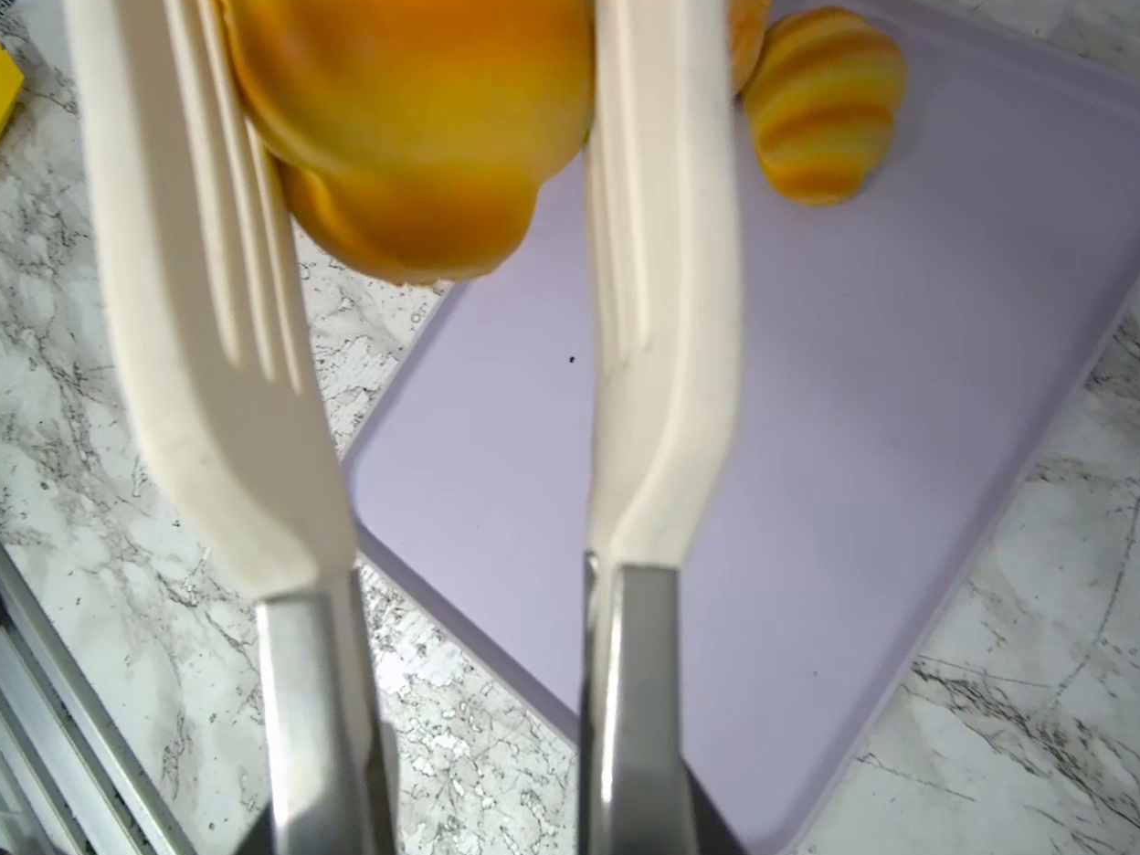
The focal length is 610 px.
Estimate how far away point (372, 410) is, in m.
0.346
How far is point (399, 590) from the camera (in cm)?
32.4
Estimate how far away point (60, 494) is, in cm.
39.8
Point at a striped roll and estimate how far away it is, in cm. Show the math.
Pixel: (826, 107)
Opposite edges: (752, 75), (892, 138)
Span in the image = sqrt((892 - 752)**2 + (138 - 75)**2) = 154 px
Real span ~ 6.9 cm
Depth = focal length * real span / span in the image = 610 * 6.9 / 154 = 27.3 cm
